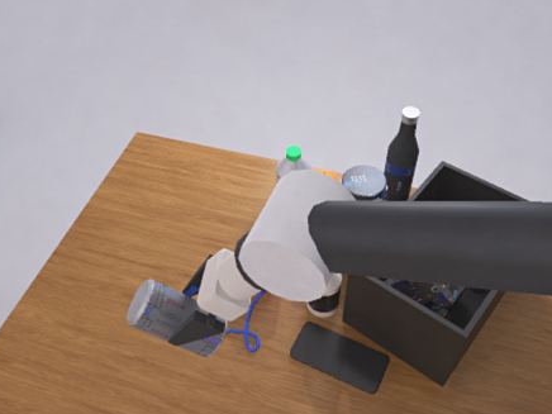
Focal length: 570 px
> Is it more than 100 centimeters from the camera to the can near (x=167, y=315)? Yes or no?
no
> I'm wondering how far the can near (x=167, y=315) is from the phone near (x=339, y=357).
37.6 centimeters
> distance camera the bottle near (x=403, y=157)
110.2 centimeters
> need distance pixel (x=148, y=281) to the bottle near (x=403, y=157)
58.0 centimeters
